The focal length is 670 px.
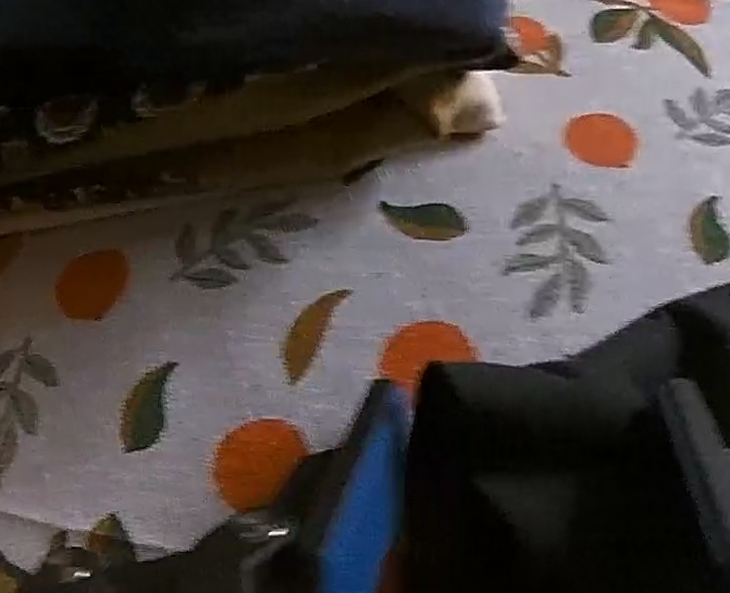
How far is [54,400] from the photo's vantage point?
140 millimetres

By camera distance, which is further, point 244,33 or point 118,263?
point 118,263

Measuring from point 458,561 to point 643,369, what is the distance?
51 mm

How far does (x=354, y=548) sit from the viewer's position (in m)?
0.086

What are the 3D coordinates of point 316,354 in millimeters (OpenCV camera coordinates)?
(-10, 12, 141)

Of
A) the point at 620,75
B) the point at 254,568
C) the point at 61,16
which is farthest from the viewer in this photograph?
the point at 620,75

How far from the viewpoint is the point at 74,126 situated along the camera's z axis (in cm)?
12.3

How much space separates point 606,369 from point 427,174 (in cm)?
6.9

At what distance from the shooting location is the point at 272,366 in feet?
0.460

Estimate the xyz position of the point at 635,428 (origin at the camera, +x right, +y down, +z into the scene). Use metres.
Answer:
(0.047, 0.024, 0.112)

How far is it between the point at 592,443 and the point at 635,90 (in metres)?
0.112

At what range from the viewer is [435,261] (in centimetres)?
15.0

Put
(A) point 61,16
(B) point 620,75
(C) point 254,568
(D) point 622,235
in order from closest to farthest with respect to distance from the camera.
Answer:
1. (C) point 254,568
2. (A) point 61,16
3. (D) point 622,235
4. (B) point 620,75

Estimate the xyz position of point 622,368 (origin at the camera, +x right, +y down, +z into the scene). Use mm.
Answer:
(48, 14, 121)

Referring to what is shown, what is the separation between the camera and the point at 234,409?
0.445 feet

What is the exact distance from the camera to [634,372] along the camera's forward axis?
0.122m

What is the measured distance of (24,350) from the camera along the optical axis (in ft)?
0.484

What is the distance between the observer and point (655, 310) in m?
0.133

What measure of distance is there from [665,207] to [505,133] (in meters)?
0.046

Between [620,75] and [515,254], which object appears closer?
[515,254]

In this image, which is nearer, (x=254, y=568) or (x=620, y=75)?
(x=254, y=568)

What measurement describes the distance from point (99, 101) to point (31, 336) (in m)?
0.062

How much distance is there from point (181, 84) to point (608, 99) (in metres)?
0.117
